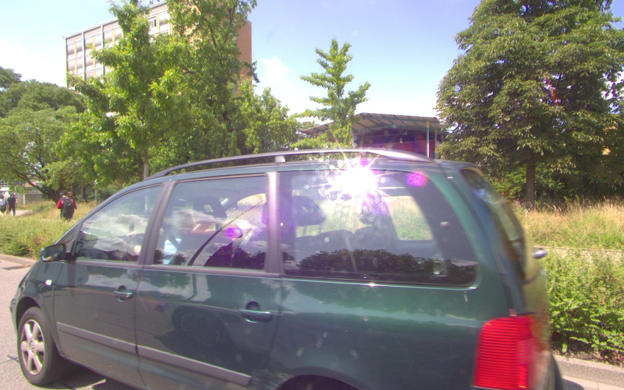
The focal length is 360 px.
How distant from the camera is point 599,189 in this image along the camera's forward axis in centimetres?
1798

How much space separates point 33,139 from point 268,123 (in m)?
24.0

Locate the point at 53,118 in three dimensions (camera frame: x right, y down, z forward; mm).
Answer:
(-19318, -5479, 26689)

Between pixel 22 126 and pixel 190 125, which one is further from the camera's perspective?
pixel 22 126

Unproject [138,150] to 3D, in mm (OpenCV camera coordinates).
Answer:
(-3684, -909, 7642)

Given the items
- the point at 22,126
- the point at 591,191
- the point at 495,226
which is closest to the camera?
the point at 495,226

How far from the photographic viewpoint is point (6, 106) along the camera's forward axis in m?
49.8

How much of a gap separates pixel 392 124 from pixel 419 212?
1891 inches

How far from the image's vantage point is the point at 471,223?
1.42 meters

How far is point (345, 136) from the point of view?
653 inches

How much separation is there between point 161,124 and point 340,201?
6.63m

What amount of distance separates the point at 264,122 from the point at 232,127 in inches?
200

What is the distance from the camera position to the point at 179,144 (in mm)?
20343

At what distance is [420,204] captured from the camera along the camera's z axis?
168cm

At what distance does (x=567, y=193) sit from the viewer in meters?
19.0

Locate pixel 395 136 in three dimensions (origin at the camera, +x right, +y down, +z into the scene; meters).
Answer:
(13.16, -8.97, 58.34)

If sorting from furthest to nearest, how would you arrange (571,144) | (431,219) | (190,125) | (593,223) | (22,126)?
(22,126)
(571,144)
(593,223)
(190,125)
(431,219)

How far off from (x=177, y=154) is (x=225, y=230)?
60.7 ft

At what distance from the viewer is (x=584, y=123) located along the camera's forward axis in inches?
480

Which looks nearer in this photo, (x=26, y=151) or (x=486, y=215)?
(x=486, y=215)

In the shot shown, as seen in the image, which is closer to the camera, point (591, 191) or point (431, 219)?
point (431, 219)

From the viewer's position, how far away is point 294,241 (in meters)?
3.55

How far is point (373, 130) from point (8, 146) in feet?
127
